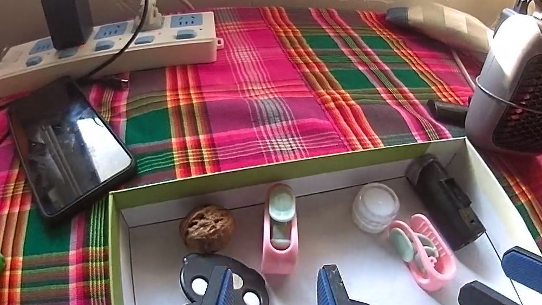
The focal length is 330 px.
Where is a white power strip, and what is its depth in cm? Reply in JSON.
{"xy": [185, 38], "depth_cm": 28.5}
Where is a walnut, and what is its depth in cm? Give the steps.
Pixel: (207, 229)
Endpoints: (180, 229), (234, 229)
Size in pixels = 234 − 180 = 54 px
Actual size ≈ 2.9 cm
Depth = focal length × actual size ÷ size in pixels = 330 × 2.9 ÷ 54 = 17.7 cm
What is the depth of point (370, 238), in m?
0.199
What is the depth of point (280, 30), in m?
0.362
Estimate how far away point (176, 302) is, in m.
0.163
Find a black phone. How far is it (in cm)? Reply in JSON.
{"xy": [74, 158], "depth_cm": 20.6}
